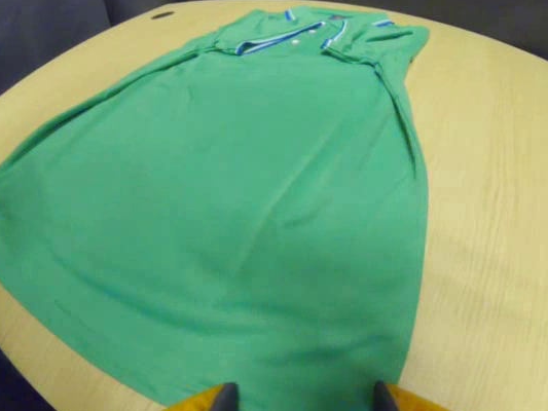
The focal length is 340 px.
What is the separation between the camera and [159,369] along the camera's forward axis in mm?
137

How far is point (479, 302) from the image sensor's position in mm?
142

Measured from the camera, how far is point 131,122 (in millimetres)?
276

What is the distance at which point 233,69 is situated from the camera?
0.326 meters

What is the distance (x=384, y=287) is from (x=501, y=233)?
0.092 metres

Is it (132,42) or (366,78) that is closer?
(366,78)

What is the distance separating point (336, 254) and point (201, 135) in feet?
0.499

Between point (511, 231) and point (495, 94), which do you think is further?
point (495, 94)

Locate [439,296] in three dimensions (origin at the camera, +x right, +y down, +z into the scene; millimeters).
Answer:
(85, 51, 148)

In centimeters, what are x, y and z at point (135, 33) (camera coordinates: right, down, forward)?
(-28.3, -40.4, 53.3)

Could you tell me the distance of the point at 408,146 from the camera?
224 mm

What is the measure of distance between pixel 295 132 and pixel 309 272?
129mm

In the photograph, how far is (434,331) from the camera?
13.6cm

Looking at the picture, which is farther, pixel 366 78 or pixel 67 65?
pixel 67 65

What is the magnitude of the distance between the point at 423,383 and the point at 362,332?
4.2 cm

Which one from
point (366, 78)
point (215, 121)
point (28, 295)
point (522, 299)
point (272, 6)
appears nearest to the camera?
point (522, 299)

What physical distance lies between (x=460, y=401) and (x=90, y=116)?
1.306 feet

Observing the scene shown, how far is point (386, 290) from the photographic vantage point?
0.502 ft

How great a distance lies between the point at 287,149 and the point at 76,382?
21.6 centimetres

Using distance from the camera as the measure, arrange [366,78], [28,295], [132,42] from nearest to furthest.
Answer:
[28,295] < [366,78] < [132,42]

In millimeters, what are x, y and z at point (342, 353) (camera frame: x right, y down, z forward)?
(31, 77, 135)

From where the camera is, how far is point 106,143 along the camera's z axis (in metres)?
0.260

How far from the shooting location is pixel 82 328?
0.153 meters
